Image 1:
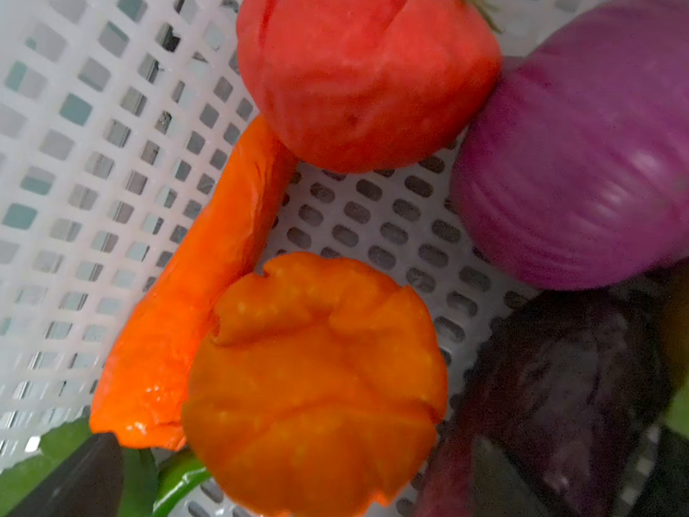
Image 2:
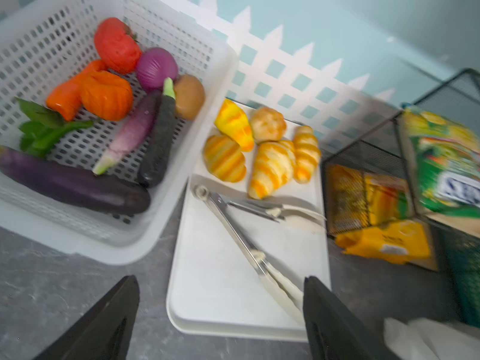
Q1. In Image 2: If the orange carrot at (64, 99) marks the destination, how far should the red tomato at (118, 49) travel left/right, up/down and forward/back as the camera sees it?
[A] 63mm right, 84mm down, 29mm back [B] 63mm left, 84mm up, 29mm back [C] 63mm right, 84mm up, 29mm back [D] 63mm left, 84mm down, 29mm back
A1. D

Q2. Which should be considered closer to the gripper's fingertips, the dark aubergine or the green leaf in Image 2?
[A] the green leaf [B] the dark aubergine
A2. B

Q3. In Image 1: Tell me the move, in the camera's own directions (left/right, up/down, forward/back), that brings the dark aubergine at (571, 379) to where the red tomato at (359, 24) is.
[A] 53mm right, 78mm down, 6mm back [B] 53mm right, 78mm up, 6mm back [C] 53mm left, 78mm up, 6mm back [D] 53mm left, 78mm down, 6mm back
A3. C

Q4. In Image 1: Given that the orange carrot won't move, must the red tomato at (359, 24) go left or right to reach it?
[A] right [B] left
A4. B

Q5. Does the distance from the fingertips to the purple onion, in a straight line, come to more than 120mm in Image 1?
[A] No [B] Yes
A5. A

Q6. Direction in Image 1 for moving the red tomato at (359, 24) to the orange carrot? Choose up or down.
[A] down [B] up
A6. A

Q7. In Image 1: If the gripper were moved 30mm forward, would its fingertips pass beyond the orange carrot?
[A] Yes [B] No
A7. B

